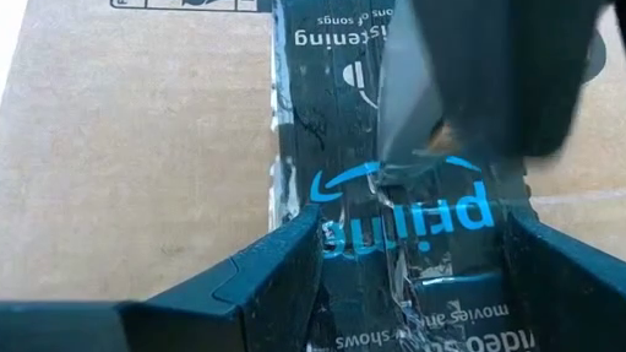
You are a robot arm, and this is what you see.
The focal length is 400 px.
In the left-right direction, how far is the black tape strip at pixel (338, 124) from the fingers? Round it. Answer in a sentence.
The horizontal offset in the image from the tool tip to the black tape strip at pixel (338, 124) is 2 centimetres to the left.

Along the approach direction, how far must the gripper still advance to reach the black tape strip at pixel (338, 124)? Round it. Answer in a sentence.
The approach-axis offset between the TCP and the black tape strip at pixel (338, 124) is 2 centimetres.

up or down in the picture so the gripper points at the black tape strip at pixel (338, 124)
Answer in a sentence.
For the fingers to point right at the black tape strip at pixel (338, 124), the wrist-cam view says move up.

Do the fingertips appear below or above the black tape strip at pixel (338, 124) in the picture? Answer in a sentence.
The fingertips appear below the black tape strip at pixel (338, 124) in the picture.

